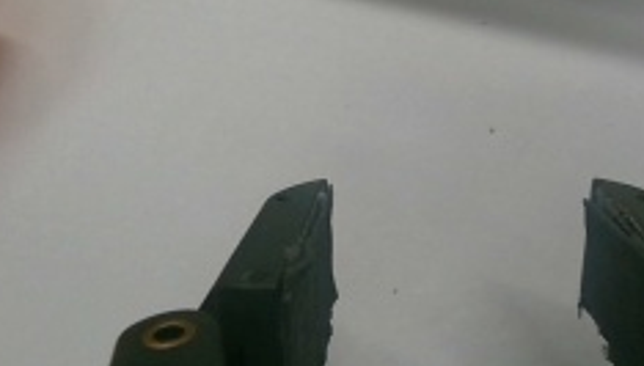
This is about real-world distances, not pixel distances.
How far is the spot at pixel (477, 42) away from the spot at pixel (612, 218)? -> 101 mm
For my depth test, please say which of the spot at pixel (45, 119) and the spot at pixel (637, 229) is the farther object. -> The spot at pixel (45, 119)
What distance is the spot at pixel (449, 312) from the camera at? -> 128 mm
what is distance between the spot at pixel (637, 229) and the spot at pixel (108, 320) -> 122 mm
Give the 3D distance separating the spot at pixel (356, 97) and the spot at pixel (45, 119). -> 99 mm
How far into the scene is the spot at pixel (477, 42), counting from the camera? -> 172 mm
